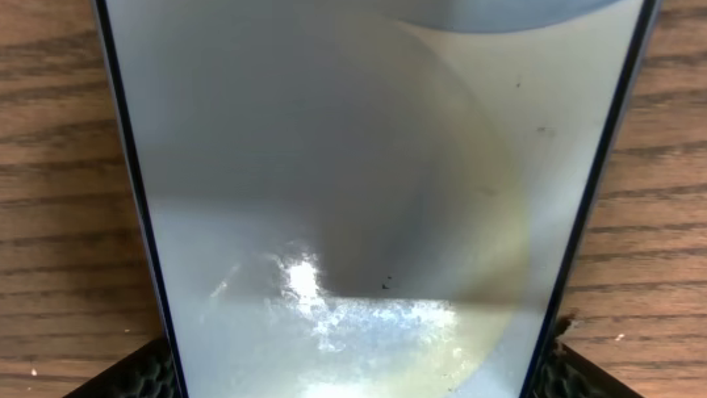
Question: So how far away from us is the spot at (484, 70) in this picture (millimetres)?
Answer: 66 mm.

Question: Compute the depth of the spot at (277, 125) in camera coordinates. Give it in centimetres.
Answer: About 6.8 cm.

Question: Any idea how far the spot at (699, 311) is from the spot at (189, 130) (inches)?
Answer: 4.3 in or so.

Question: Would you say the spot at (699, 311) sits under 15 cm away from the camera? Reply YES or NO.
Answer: YES

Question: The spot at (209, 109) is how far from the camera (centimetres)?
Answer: The camera is 6.7 cm from the spot at (209, 109).

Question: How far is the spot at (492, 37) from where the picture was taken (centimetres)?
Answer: 6.4 cm, roughly.

